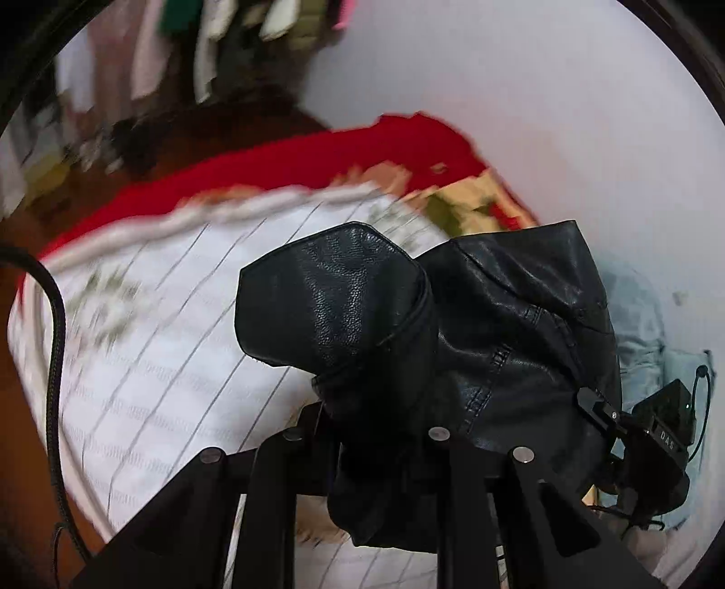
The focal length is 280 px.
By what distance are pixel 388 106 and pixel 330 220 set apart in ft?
3.355

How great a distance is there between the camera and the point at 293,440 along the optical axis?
80 millimetres

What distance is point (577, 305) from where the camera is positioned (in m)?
0.168

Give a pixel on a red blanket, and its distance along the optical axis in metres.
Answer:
(281,159), 0.492 metres

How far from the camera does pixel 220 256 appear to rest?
0.357m

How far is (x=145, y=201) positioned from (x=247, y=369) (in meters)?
0.324

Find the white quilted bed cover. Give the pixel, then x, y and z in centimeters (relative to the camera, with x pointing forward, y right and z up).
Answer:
[150,354], at (25.4, -26.2, -6.1)

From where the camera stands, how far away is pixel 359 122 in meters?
1.224

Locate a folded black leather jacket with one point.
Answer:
(453, 326)

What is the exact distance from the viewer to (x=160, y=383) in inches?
9.69

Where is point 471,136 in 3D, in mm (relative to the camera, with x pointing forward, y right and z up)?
(969, 446, 716)

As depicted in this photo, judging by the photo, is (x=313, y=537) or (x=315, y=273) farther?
(x=313, y=537)

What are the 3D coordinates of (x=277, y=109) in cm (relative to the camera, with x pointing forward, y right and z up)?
(131.9, -54.9, 118.2)

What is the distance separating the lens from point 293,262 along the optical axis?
74 millimetres

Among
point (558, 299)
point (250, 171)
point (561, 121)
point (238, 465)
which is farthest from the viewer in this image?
point (561, 121)

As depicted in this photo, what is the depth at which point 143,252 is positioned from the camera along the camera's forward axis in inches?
11.46

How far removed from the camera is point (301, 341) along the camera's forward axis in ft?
0.245

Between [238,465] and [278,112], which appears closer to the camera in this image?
[238,465]

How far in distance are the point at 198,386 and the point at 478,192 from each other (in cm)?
91.9

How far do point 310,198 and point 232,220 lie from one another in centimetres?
15.3
